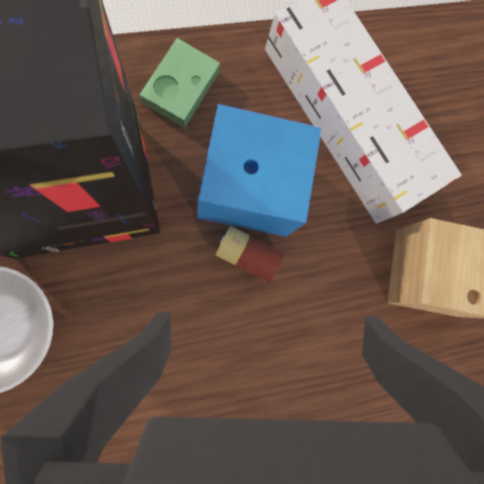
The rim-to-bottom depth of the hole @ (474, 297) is 1.0 centimetres.
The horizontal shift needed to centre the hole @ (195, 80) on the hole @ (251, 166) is 12.2 centimetres.
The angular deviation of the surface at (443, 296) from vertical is 90°.
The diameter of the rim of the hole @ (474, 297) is 1.4 centimetres.
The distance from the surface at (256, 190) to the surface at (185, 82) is 15.7 centimetres.
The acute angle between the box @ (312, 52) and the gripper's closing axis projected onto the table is 57°.
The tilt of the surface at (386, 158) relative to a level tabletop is 0°.
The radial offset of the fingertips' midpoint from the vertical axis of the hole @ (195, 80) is 24.3 centimetres.
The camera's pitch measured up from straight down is 10°.
